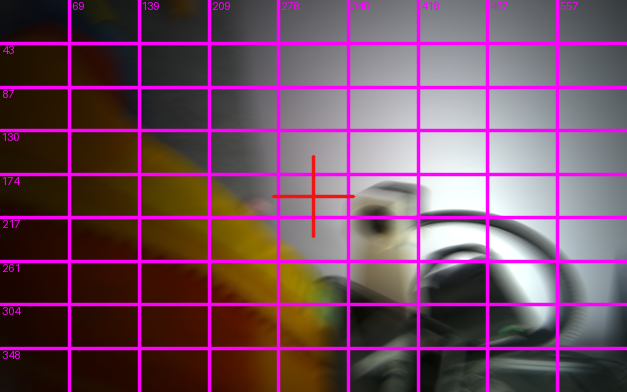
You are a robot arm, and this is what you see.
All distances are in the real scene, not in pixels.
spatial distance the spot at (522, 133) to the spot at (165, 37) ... 75.8cm
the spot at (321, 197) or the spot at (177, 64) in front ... the spot at (177, 64)
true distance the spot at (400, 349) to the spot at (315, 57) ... 59.2cm
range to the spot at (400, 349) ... 9.8cm
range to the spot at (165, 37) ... 31.9cm
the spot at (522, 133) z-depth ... 53.8cm
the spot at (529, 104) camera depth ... 52.2cm
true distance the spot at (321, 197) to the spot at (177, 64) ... 42.1cm
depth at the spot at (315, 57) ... 55.0cm
